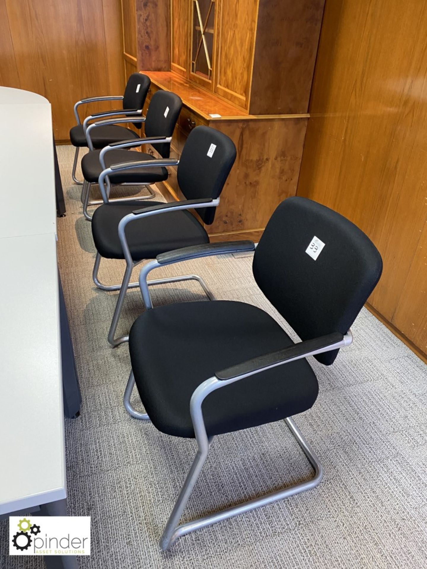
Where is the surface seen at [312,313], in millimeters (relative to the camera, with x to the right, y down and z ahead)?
(260, 78, 1123)

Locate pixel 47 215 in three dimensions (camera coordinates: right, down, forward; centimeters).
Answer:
(-50, -21, 129)

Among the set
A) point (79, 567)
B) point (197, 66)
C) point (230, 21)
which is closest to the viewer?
point (79, 567)

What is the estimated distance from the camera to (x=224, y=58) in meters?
2.60

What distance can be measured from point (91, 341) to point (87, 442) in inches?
21.2

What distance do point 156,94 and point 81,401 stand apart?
1.87 metres

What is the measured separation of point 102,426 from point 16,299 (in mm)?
770

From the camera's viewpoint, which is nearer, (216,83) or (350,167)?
(350,167)

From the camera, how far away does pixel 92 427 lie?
5.01 feet

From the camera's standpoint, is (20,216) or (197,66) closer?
(20,216)

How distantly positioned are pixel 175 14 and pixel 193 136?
2065mm

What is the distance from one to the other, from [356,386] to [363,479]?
43 centimetres

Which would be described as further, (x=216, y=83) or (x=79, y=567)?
(x=216, y=83)

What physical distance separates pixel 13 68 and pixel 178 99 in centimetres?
262

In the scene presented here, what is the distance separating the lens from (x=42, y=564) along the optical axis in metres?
1.16

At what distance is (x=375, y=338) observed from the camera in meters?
2.05

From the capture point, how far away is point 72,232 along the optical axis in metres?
2.80

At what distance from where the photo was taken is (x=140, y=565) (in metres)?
1.16

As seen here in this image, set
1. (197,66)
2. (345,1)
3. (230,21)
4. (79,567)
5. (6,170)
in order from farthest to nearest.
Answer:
(197,66)
(230,21)
(345,1)
(6,170)
(79,567)

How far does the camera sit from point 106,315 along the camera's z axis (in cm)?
207

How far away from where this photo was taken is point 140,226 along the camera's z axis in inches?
72.4

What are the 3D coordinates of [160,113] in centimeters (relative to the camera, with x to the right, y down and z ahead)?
(-31, -100, 250)

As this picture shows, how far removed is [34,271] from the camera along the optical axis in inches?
40.2
